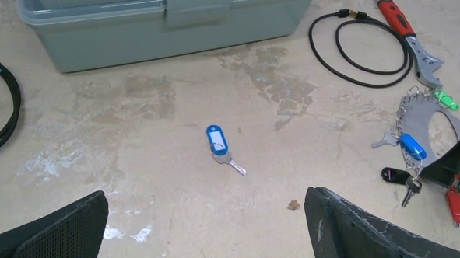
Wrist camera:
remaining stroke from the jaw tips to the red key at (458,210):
145 mm
